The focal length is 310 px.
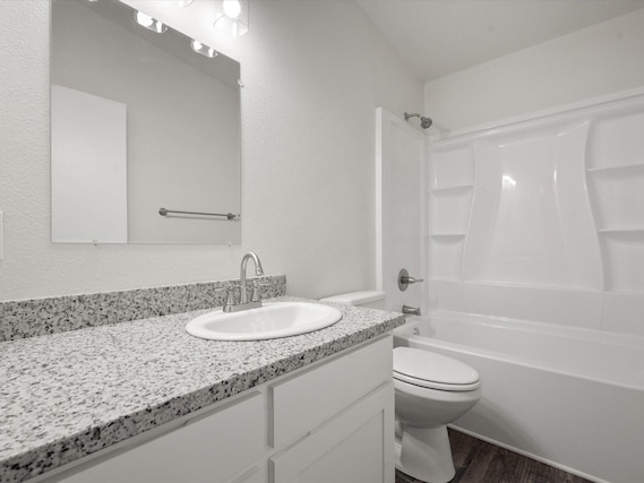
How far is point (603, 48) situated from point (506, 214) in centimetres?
122

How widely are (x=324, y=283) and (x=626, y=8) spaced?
254 cm

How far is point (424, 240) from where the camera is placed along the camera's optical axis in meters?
2.73

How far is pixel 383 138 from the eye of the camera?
210 centimetres

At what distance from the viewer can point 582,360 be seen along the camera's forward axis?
1931 mm

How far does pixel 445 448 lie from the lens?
1.43 m

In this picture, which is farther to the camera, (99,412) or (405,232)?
(405,232)

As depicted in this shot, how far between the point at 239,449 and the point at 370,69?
2.20 m

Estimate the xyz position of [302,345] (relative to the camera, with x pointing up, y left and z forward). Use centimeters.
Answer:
(-23, 4, 70)

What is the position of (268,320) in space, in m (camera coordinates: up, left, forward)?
(-0.27, 0.18, 1.07)

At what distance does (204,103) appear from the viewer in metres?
1.16

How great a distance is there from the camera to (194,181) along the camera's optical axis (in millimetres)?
1127

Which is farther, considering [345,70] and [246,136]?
[345,70]

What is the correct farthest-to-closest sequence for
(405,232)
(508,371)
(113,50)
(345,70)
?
(405,232), (345,70), (508,371), (113,50)

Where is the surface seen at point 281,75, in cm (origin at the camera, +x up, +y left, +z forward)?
(76, 19, 144)

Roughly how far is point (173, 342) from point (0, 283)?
431 millimetres

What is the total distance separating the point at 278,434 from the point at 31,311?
2.18 ft

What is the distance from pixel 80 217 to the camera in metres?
0.86

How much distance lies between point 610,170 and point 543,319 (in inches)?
42.1

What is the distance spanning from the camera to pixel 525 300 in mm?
2272

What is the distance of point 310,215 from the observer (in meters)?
1.59

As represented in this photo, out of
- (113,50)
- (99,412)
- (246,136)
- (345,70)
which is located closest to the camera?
(99,412)
